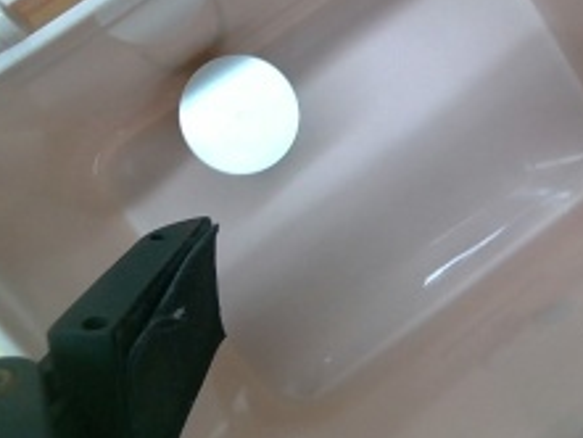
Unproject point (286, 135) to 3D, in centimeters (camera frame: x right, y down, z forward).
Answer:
(-0.1, -2.9, 19.8)

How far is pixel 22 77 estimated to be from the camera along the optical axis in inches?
5.23

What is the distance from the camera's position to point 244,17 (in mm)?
239

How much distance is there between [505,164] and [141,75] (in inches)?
6.42

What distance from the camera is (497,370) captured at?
19.7 centimetres

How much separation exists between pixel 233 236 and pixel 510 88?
14.4 centimetres

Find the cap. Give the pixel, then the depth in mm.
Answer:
[238,114], 197 mm

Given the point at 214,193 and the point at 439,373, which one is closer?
the point at 439,373

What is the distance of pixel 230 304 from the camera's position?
26.1cm

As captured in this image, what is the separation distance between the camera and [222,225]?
25.6 cm

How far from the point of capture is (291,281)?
0.261 metres

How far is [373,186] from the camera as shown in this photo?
258mm

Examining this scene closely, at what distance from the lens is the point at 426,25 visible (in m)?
0.250

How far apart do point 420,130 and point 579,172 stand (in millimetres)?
82

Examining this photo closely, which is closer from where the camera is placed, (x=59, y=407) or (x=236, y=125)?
(x=59, y=407)

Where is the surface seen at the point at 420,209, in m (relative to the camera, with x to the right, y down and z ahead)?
(0.060, -0.004, 0.260)

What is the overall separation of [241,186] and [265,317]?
0.061 meters
